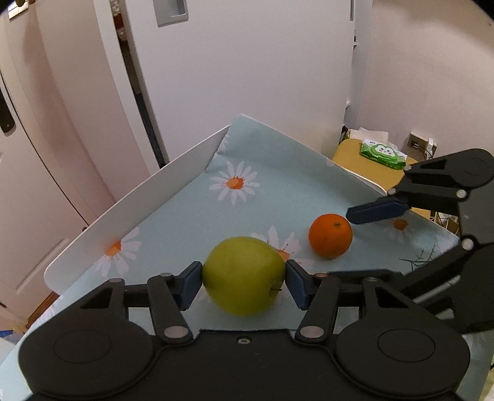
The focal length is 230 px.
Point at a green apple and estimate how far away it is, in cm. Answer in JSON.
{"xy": [244, 270], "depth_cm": 12.7}
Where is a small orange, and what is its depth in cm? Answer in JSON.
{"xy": [330, 233], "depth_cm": 17.0}
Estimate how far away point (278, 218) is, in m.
0.22
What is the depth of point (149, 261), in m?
0.20
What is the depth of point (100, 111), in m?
0.29
